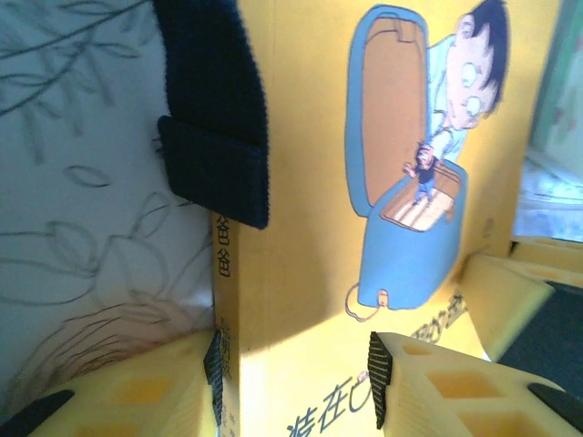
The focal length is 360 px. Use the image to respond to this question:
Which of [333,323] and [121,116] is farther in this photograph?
[333,323]

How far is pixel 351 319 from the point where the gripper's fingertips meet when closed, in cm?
2.2

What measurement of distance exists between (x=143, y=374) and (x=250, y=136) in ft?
0.171

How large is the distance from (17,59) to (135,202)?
3.1 cm

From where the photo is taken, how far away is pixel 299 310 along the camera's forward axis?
0.093 meters

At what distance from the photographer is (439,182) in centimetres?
12.1

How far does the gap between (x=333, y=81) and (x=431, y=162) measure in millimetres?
51

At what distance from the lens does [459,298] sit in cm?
15.7

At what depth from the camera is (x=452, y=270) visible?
145mm

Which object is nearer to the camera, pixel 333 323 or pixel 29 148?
pixel 29 148

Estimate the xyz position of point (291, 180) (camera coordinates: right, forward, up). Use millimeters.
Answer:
(-1, 81, 9)

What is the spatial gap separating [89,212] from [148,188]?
1.2cm

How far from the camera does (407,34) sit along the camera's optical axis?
9.3cm

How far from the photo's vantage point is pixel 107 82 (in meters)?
0.065

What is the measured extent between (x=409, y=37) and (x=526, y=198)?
174 mm

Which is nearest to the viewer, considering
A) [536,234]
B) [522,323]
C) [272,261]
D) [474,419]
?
[474,419]

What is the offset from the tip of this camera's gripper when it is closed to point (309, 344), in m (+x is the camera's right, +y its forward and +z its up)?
(0.002, 0.005, -0.001)

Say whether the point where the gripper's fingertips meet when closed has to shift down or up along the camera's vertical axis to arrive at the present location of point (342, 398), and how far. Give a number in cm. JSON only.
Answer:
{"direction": "down", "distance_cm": 2.5}

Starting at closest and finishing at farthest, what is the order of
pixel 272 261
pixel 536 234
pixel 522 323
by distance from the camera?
pixel 272 261, pixel 522 323, pixel 536 234

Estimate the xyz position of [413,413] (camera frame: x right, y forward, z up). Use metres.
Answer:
(0.021, 0.063, -0.035)

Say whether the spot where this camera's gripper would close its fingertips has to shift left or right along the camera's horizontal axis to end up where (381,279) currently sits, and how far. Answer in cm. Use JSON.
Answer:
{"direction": "right", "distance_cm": 2.6}

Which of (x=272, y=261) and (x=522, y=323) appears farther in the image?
(x=522, y=323)

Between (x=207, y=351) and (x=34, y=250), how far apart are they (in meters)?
0.039

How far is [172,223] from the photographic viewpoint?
8.1cm

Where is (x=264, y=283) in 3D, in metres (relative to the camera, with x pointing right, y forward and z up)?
(-0.007, 0.084, -0.015)

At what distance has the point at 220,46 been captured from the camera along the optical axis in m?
0.059

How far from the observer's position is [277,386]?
0.313 ft
